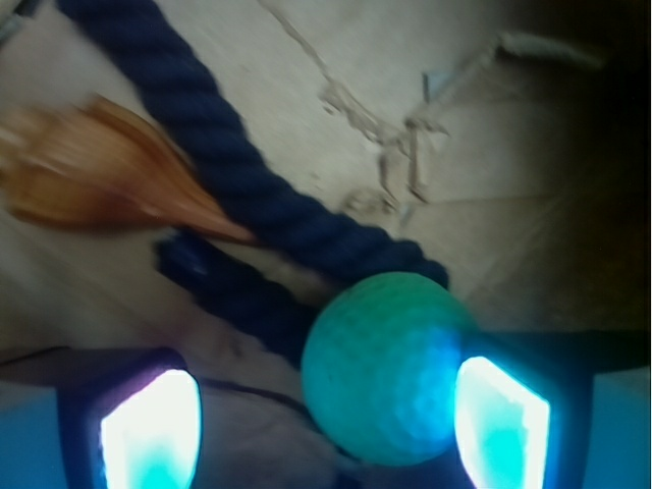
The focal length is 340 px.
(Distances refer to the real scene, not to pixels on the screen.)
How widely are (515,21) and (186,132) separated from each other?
0.318ft

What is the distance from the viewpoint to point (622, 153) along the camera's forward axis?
0.314 feet

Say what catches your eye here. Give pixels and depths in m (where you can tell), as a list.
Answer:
- green ball [383,368]: 0.071 m
- navy rope [234,184]

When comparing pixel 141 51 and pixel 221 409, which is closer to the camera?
pixel 141 51

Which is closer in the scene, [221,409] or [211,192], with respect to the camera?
[211,192]

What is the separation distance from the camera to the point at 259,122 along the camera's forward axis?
0.089m

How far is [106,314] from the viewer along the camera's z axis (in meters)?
0.095

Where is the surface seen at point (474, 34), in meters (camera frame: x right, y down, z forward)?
(0.046, -0.061, 0.089)

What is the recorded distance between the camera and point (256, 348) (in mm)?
101

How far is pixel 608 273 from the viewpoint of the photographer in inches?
4.11

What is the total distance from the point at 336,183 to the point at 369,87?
0.091ft

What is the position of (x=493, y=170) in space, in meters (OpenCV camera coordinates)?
(0.055, -0.024, 0.098)

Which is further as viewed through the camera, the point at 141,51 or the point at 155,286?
the point at 155,286

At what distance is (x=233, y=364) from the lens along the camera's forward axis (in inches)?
4.01

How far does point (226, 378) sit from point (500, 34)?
0.130 meters

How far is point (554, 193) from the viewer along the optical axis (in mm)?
100

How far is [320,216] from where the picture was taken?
0.285ft
